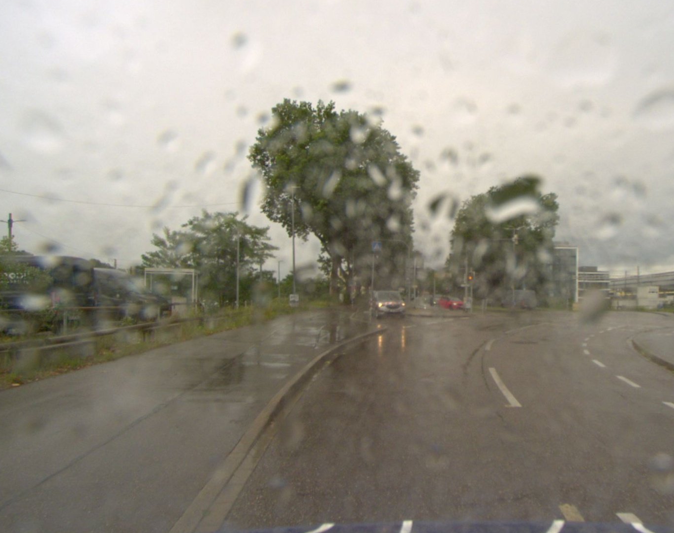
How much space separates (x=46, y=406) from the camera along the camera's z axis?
6.49 meters

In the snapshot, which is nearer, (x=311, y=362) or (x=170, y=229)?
(x=311, y=362)

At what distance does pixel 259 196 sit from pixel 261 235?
29.6 m

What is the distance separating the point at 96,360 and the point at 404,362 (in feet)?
20.9

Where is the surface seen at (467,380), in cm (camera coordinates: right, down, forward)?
(243, 207, 782)

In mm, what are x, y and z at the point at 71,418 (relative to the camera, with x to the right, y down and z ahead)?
(-3145, 1860, 5918)

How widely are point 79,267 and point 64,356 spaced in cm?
705

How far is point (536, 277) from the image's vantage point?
7022 centimetres

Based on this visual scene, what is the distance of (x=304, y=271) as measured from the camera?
79222mm

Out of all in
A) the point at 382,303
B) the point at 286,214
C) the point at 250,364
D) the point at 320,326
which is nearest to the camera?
the point at 250,364

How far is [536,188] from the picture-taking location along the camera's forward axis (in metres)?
72.6

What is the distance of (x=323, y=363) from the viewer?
10108 millimetres

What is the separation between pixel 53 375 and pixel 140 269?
64.6ft

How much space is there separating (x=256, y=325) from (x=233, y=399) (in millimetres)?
12984

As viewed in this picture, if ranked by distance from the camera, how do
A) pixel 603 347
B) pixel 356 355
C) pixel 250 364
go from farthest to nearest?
pixel 603 347 → pixel 356 355 → pixel 250 364

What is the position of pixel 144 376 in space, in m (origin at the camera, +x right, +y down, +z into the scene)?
(-3.34, 1.97, 8.54)

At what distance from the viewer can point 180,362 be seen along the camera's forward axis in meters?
9.96

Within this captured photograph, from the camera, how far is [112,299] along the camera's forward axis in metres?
19.7

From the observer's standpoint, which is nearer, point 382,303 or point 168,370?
point 168,370

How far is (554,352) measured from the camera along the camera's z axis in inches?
441

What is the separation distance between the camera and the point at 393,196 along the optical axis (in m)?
48.5

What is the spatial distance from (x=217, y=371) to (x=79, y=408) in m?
2.84

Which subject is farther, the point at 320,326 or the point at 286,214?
the point at 286,214
